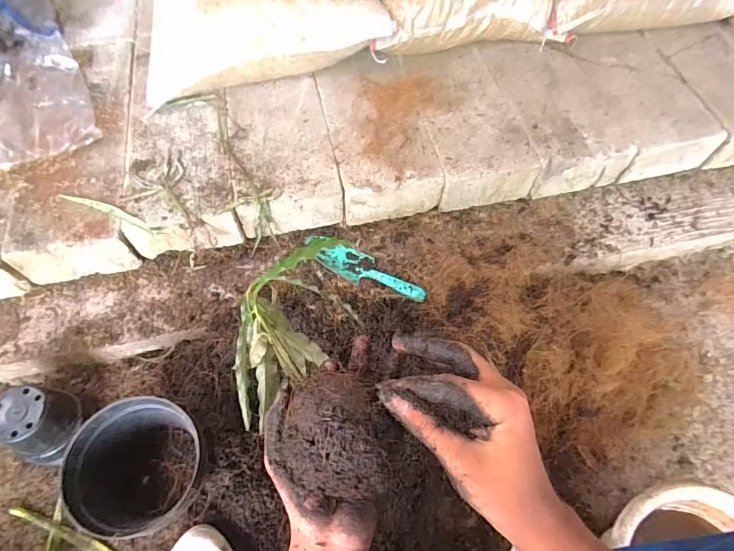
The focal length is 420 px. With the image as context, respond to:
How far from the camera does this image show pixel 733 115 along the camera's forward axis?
88.3 centimetres

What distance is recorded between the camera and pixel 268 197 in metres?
0.775

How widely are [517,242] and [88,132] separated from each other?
2.960 feet

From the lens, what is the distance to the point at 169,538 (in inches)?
25.42

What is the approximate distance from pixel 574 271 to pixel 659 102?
42.5 cm

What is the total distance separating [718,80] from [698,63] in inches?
2.65

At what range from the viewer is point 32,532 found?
640 millimetres

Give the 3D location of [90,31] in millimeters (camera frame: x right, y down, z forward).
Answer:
(-693, -610, 1062)

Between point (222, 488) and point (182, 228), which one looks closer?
point (222, 488)

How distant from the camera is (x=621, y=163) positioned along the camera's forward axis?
87.4 centimetres

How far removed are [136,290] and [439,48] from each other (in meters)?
0.831

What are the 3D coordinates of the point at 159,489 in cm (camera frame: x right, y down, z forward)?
(-32.6, 33.6, 63.6)

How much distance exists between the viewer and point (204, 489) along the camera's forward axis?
647 millimetres

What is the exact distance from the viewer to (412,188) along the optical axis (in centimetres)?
81.9

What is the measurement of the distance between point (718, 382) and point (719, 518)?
312mm

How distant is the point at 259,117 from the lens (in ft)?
2.950

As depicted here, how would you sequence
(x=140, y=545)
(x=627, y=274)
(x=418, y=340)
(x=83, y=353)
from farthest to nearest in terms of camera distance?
(x=627, y=274), (x=83, y=353), (x=140, y=545), (x=418, y=340)

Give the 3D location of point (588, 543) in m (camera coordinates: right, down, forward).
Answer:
(0.144, 0.175, 0.267)

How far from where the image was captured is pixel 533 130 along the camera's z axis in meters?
0.881

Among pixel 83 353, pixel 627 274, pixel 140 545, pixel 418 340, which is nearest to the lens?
pixel 418 340

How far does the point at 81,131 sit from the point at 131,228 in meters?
0.284

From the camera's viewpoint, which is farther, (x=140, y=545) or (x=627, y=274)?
(x=627, y=274)

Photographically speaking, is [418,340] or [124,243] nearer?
[418,340]
